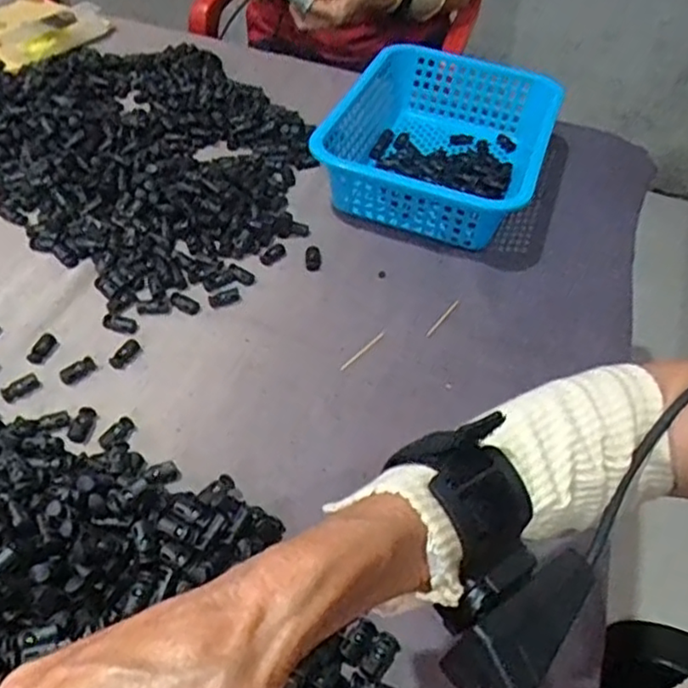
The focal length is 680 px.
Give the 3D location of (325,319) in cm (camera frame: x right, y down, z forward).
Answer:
(-1.7, -2.2, 62.2)

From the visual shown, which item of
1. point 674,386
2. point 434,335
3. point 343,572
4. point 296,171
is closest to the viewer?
point 343,572

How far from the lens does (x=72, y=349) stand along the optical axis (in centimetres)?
56.1

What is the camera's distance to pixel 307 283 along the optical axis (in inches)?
25.50

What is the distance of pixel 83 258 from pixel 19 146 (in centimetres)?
19.8

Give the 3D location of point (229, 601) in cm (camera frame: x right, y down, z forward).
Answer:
(-3.4, 7.8, 20.6)

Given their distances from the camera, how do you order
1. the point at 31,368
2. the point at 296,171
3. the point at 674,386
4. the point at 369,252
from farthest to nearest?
the point at 296,171 > the point at 369,252 > the point at 31,368 > the point at 674,386

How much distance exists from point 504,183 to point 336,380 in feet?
1.117

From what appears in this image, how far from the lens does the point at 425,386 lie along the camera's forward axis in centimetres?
56.6

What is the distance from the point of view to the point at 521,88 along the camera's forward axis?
0.833m

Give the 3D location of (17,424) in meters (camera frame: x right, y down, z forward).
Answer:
(-0.238, 0.059, 0.497)

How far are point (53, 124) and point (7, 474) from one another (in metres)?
0.439

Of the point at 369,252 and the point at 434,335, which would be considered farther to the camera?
the point at 369,252

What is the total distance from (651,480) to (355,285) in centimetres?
38.9

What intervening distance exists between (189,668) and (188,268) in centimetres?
48.6

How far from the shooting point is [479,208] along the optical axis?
637 millimetres

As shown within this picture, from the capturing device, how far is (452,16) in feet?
3.727

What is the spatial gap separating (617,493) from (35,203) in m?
0.611

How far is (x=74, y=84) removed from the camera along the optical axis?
0.821 m

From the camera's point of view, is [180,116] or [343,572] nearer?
[343,572]

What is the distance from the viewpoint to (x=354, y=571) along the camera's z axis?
22.3 centimetres

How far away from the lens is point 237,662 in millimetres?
191

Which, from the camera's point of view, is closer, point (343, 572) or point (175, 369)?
point (343, 572)
